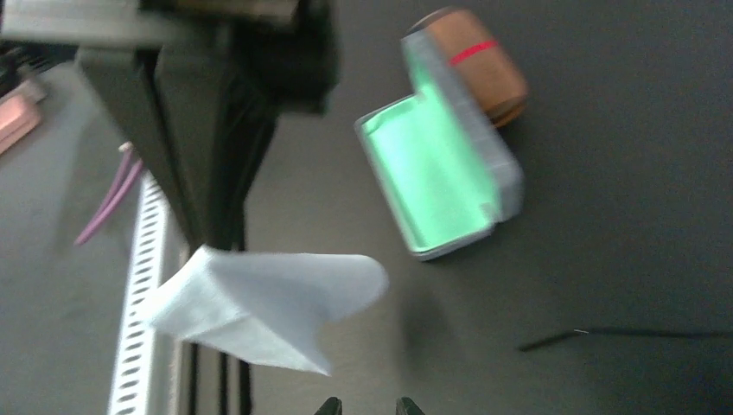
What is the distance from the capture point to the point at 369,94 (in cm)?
40.9

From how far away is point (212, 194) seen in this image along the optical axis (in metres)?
0.134

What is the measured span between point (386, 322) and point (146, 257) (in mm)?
269

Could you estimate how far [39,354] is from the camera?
1.224 feet

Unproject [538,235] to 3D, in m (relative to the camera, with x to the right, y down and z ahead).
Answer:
(0.135, 0.020, 0.285)

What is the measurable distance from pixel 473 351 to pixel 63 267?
0.451 metres

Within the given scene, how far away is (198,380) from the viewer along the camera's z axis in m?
0.312

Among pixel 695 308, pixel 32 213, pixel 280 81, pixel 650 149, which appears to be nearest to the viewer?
pixel 280 81

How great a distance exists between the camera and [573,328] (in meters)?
0.250

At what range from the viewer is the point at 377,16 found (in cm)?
47.0

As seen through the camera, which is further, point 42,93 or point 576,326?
point 42,93

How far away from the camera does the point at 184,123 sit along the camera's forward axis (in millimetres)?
115

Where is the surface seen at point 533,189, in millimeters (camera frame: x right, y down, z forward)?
(140, -16, 304)

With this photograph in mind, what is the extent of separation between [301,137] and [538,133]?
23.7 cm

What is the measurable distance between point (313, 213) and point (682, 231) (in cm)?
28.7

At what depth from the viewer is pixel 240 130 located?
0.151 m

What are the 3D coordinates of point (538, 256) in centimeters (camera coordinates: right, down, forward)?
(13.1, 3.5, 27.9)

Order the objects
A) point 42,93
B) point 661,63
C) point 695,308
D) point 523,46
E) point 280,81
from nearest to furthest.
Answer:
point 280,81 → point 695,308 → point 661,63 → point 523,46 → point 42,93

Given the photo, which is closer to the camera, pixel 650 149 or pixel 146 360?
pixel 650 149

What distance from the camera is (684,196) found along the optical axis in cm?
26.8

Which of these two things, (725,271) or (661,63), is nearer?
(725,271)

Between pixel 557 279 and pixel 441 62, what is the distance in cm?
18.1

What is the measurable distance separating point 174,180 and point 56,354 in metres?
0.368
